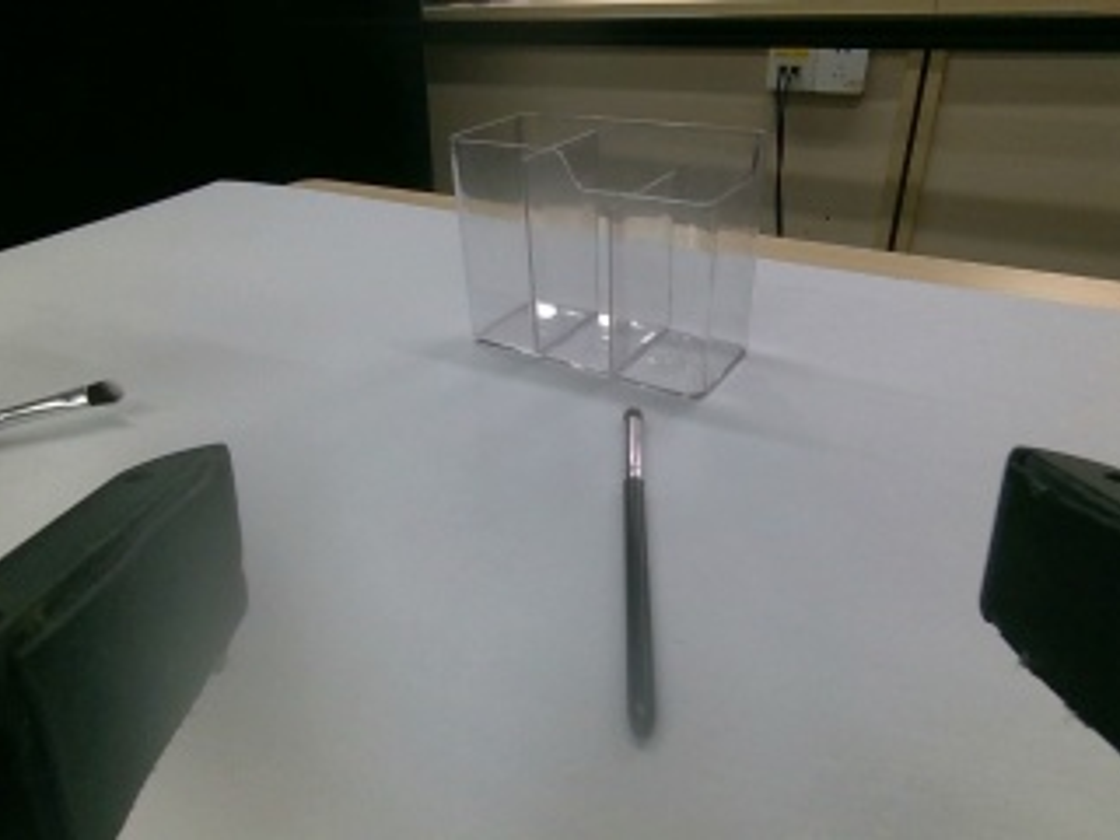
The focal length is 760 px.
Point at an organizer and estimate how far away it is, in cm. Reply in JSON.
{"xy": [607, 201], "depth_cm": 30.3}
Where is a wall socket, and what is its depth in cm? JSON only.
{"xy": [827, 71], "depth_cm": 135.5}
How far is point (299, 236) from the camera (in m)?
0.55
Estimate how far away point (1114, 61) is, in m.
1.16
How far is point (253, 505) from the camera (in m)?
0.28
